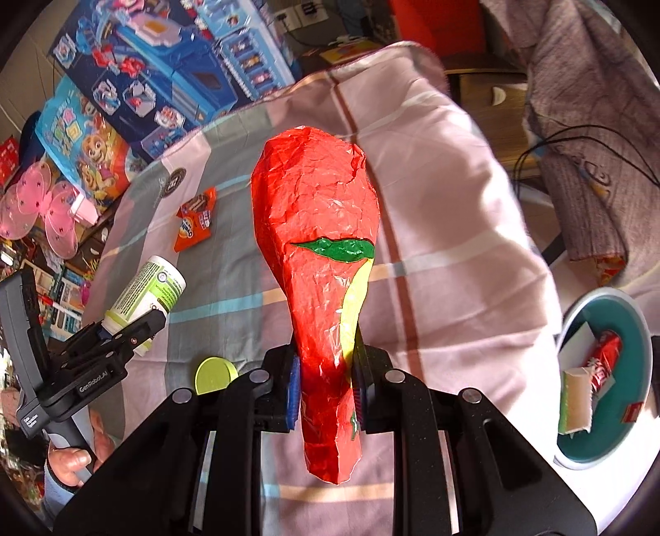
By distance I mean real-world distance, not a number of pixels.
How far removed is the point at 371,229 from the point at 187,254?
317 mm

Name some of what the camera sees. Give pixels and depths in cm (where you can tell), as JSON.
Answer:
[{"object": "crumpled red snack bag", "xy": [318, 231], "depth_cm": 10.6}, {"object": "grey blanket", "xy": [578, 119]}, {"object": "round bin", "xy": [644, 326]}]

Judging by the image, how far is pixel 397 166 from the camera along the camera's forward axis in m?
0.251

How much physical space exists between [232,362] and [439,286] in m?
0.217

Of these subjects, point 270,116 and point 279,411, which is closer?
point 279,411

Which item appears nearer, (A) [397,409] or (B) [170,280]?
(A) [397,409]

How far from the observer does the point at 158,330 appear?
17.8cm

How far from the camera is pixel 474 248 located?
0.191 metres

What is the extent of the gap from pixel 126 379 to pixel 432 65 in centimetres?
70.5

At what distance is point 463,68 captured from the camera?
0.318 metres

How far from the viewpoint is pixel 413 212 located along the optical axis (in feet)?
0.779

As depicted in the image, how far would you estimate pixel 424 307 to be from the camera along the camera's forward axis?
0.197m

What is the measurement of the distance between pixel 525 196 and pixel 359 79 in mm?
753

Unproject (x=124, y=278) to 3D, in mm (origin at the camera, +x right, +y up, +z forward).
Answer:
(-410, -27, 395)

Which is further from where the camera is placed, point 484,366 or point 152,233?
point 152,233

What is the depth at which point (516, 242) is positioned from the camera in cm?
16.4

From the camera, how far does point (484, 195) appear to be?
0.182m

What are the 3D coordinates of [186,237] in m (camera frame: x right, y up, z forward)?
(-0.200, 0.041, 0.322)
